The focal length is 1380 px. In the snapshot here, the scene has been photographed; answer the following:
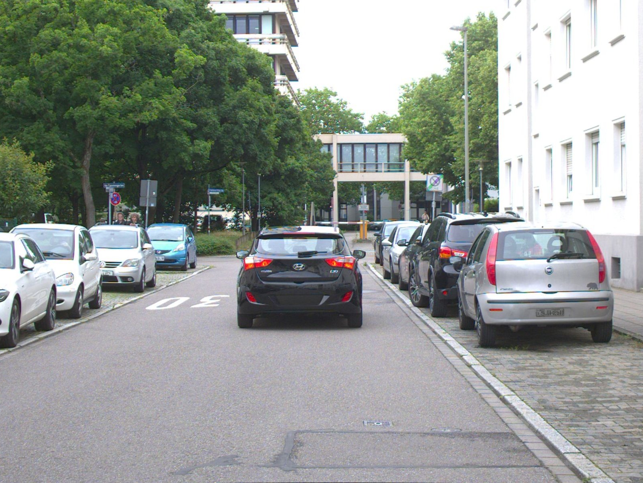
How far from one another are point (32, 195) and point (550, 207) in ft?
53.6

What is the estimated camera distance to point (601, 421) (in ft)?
35.2

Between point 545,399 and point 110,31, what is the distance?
50235mm

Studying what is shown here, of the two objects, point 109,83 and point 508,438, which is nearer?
point 508,438

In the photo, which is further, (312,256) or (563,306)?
(312,256)

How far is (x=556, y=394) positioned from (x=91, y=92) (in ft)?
176

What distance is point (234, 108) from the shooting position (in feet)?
221

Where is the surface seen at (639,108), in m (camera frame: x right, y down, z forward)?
(6.06, -2.50, 26.17)

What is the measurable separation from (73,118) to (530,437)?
56609 millimetres

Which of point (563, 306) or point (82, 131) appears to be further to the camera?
point (82, 131)

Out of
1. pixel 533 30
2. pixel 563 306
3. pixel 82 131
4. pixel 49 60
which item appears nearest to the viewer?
pixel 563 306

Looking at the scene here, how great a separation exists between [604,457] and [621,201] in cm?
1936

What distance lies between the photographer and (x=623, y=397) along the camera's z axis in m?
12.0

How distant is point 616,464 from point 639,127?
1827 centimetres

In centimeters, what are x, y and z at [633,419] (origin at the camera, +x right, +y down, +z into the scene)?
(242, 137, 1067)

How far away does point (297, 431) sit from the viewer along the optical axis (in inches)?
399

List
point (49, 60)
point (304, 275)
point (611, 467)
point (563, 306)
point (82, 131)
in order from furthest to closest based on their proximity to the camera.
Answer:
point (82, 131) → point (49, 60) → point (304, 275) → point (563, 306) → point (611, 467)

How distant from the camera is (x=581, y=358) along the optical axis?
15.4 metres

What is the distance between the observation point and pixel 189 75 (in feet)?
208

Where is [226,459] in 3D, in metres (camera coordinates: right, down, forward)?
(-0.63, 1.41, 9.03)

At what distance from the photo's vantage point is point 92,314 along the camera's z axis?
2399cm

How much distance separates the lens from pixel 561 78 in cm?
3704

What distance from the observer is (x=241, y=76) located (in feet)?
224
